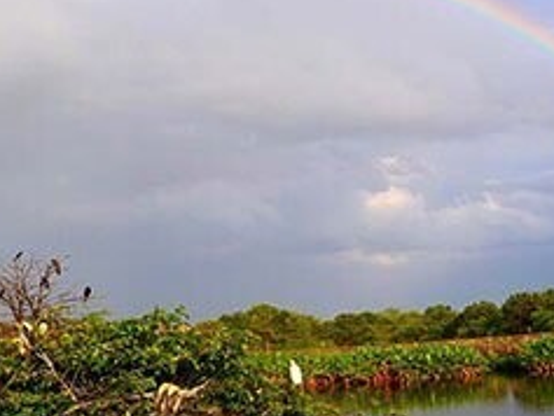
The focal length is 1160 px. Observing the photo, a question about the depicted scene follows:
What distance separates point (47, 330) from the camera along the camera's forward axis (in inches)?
226

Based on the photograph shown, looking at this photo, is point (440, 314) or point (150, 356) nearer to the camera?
point (150, 356)

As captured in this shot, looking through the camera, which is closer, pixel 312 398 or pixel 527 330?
pixel 312 398

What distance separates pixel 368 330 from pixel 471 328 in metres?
4.27

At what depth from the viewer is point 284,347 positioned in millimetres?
45411

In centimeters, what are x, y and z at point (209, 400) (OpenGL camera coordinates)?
(-33, -94, -565)

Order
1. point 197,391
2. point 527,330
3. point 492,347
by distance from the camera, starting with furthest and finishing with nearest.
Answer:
1. point 527,330
2. point 492,347
3. point 197,391

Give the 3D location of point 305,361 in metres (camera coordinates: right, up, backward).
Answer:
(0.80, -4.52, -34.50)

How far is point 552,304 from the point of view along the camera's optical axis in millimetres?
49583

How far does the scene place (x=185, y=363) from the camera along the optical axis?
5.89m

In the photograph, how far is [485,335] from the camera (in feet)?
161

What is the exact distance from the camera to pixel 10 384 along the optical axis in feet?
17.3

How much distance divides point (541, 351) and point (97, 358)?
1399 inches

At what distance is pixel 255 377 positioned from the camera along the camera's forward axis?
5.99 meters

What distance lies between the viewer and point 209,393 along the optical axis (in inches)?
224

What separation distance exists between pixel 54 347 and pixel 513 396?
27658mm

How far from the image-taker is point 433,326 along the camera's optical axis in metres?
52.0

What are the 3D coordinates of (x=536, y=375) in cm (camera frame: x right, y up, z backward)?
(830, -542, -3881)

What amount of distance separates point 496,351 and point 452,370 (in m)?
2.69

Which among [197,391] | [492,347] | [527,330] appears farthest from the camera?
[527,330]

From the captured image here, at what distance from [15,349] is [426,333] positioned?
153ft

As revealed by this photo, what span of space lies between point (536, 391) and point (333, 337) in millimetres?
16775

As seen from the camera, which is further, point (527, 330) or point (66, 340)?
point (527, 330)
